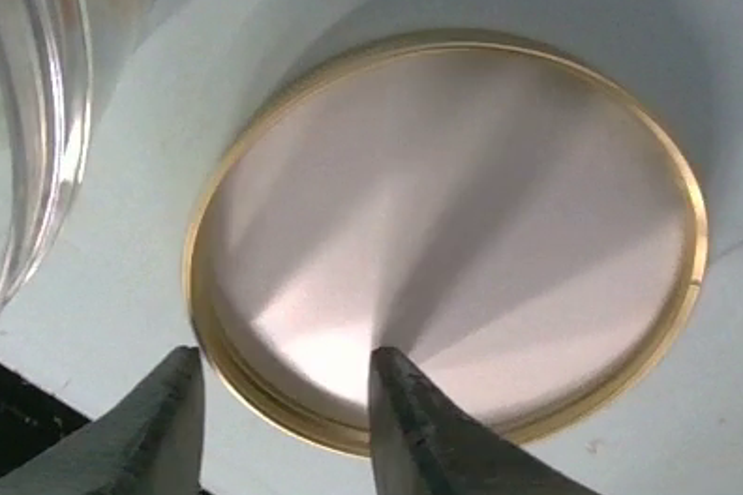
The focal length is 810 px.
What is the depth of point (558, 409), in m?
0.16
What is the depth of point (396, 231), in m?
0.14
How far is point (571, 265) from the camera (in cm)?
14.5
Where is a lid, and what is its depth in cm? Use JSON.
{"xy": [454, 216], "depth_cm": 14.0}
